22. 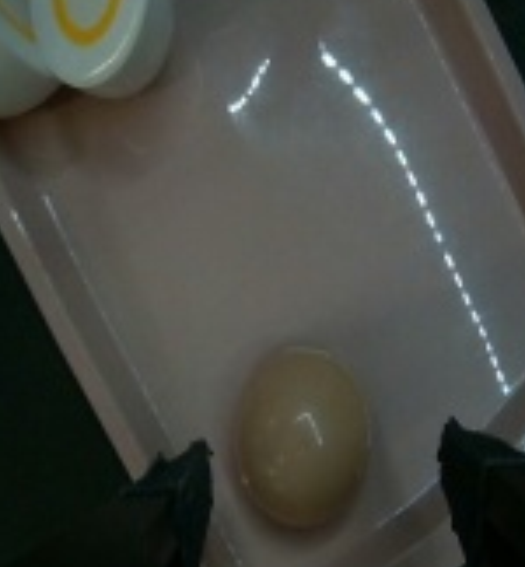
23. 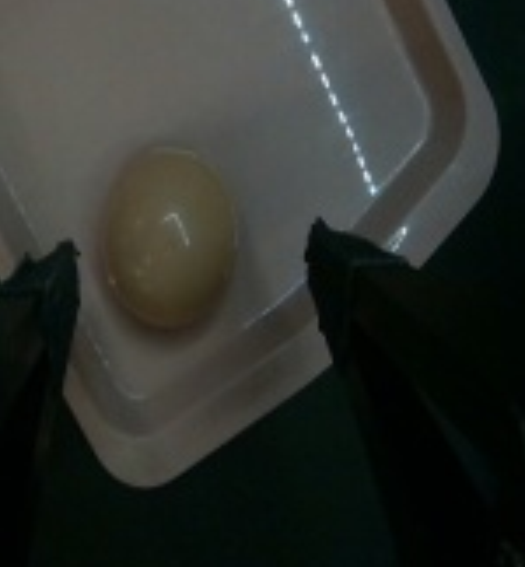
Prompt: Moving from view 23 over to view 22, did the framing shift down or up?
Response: up

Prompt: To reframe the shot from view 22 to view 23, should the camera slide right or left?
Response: right

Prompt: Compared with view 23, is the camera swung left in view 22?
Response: yes

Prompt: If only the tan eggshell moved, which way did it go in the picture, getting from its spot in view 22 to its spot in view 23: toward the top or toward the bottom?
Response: toward the top

